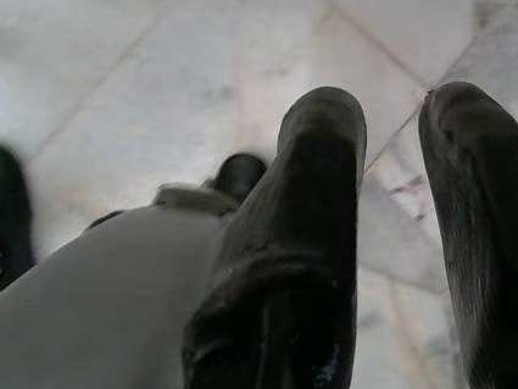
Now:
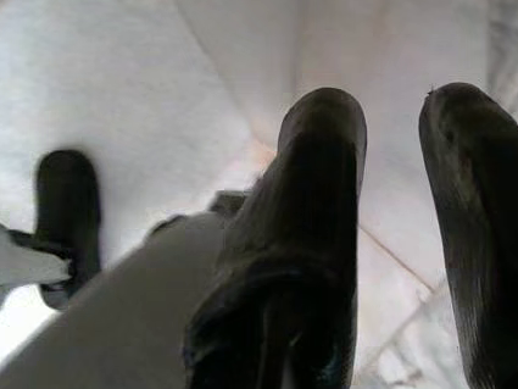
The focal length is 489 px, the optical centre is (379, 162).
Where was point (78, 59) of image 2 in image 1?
out of view
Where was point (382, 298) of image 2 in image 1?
[381, 94]
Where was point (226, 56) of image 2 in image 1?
out of view
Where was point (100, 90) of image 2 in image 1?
out of view
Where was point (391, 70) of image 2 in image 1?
out of view
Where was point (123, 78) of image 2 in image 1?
out of view
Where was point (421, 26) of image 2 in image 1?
out of view
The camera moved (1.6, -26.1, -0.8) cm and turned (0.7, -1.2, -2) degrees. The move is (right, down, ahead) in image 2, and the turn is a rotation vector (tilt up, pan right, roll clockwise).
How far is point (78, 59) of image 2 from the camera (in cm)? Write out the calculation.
Same point in image 1: out of view, so can't triangulate
Depth ≈ 59.5 cm
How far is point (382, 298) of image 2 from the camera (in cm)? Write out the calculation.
Same point in image 1: (381, 94)
Lens distortion: small
Corrected for the turn = (381, 94) rotated by (-0.7, 1.2, 2) degrees = (393, 100)
Shift in y = 100 - 298 = -198 px
Pixels from centre = 100 - 162 = -62 px
Depth = (focal length · move down - pixels from centre · move ahead) / shift = (489 · (-26.1) - (-62) · (-0.8)) / (-198) = (-12762.9 - 49.6) / (-198) = -12812.5 / (-198) = 64.7 cm
